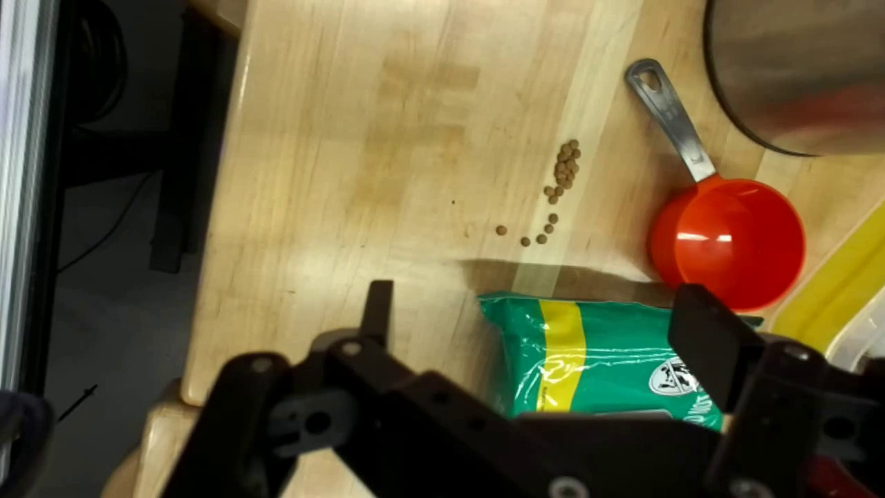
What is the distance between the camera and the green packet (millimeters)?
269 millimeters

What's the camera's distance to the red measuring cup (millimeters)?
300 millimeters

